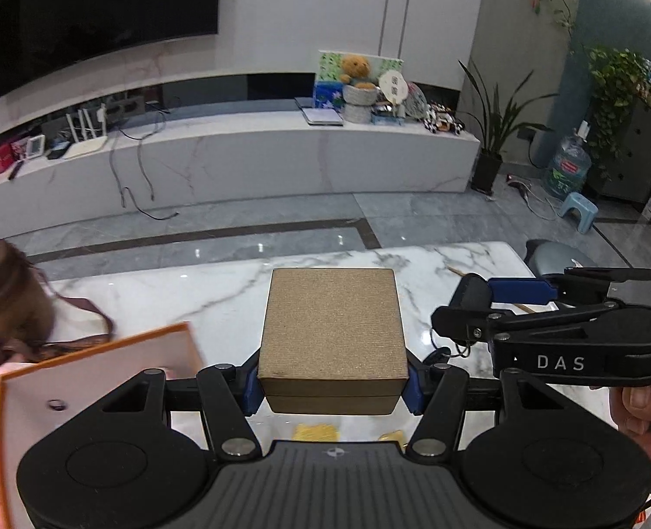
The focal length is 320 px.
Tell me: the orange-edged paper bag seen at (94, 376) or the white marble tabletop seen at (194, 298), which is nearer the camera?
The orange-edged paper bag.
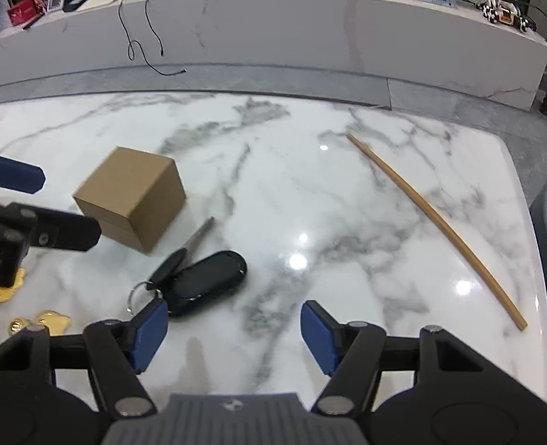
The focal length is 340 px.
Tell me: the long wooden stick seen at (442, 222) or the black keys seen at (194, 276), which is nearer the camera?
The black keys.
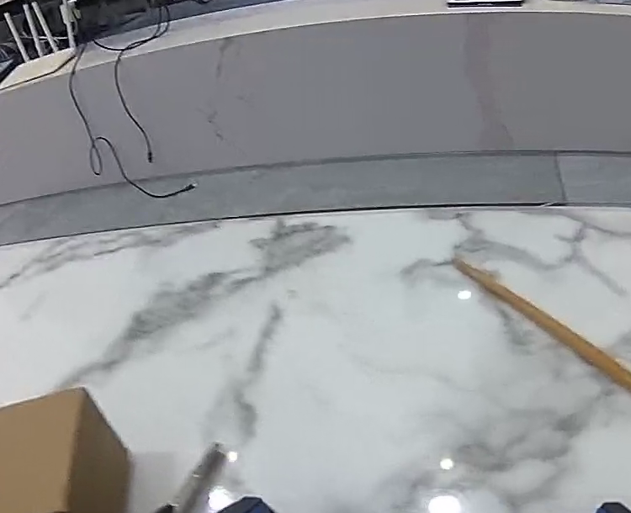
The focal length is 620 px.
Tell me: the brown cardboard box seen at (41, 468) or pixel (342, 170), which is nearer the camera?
The brown cardboard box seen at (41, 468).
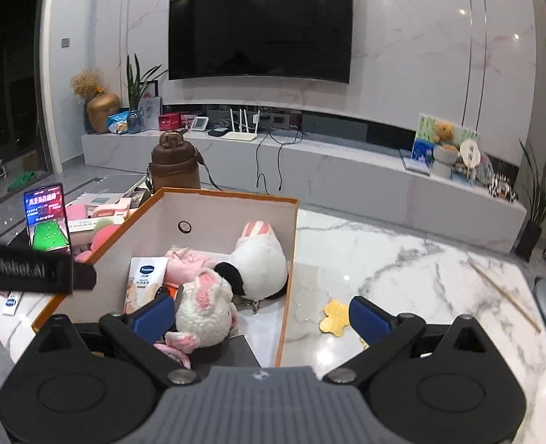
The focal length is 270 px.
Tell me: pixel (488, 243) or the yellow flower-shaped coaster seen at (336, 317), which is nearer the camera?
The yellow flower-shaped coaster seen at (336, 317).
